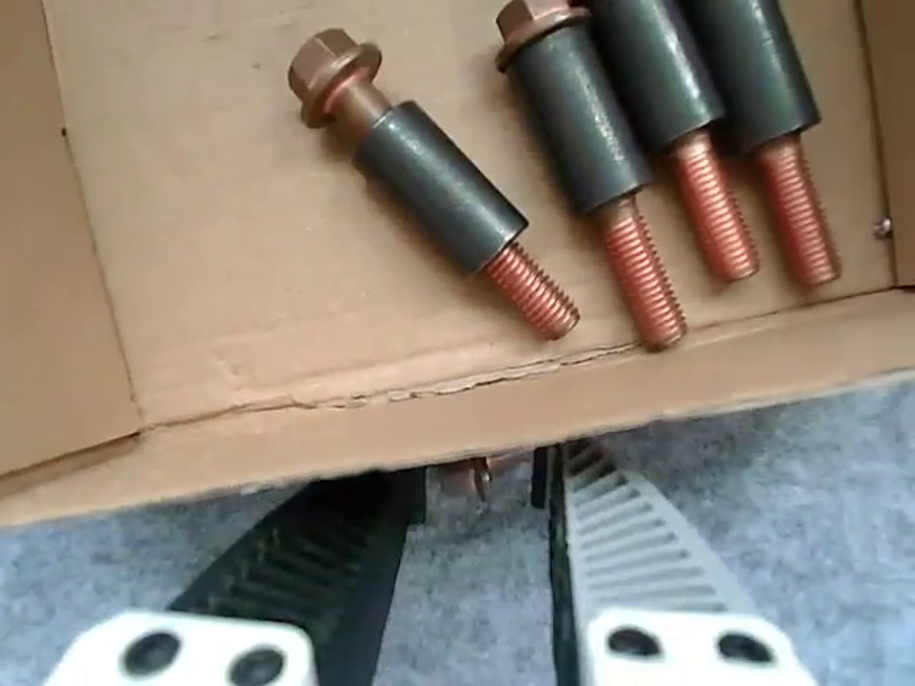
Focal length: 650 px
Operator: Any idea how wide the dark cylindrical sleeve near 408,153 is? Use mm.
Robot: 14 millimetres
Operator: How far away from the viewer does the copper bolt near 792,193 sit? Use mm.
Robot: 118 millimetres
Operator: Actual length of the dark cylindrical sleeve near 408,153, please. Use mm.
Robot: 31 millimetres
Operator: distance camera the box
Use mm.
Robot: 128 millimetres
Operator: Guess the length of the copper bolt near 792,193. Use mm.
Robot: 28 millimetres
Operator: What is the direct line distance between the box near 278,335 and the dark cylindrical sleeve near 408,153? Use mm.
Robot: 44 millimetres
